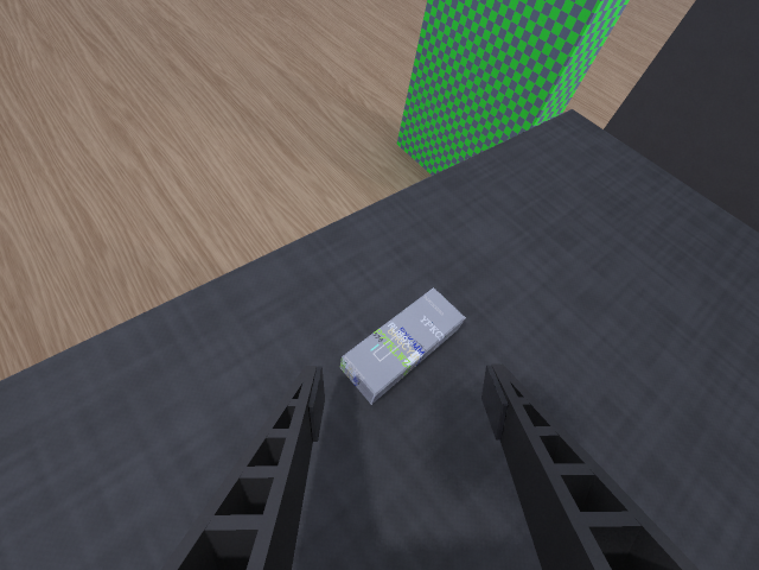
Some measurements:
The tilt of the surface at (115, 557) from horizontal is 0 deg.
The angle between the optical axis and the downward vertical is 34 deg.
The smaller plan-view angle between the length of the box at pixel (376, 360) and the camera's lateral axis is 42 deg.
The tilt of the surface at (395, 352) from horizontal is 0 deg.
